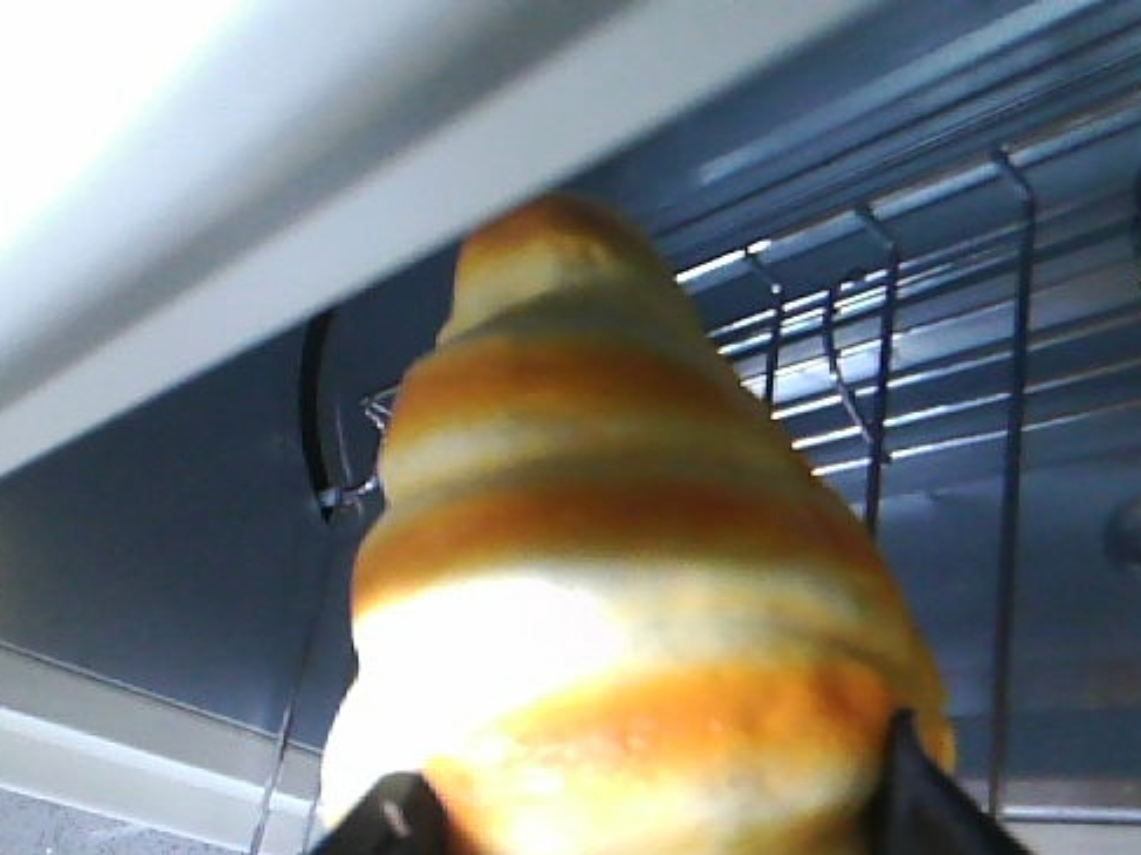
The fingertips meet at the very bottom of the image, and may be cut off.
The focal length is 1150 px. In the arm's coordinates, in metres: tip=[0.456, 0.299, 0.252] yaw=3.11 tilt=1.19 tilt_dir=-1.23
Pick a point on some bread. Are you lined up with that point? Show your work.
Bread: at (643, 654)
Spot straight below the gripper: (661, 851)
Offset right in the picture: about 0.018 m
Offset up in the picture: about 0.006 m
Picture right, in the arm's axes = (cos(yaw), sin(yaw)) = (cos(3.11), sin(3.11)) = (-1.000, 0.032)
Picture up, in the arm's axes = (-sin(yaw), cos(yaw)) = (-0.032, -1.000)
Move = offset right * picture right + offset up * picture up = 0.018 * (-1.000, 0.032) + 0.006 * (-0.032, -1.000) = (-0.018, -0.005) m
New position = tip + move = (0.456, 0.299) + (-0.018, -0.005) = (0.438, 0.294) m
Length of the move = sqrt((-0.018)^2 + (-0.005)^2) = 0.019 m
Lined up (within 0.02 m)? 0.019 < 0.02, so yes
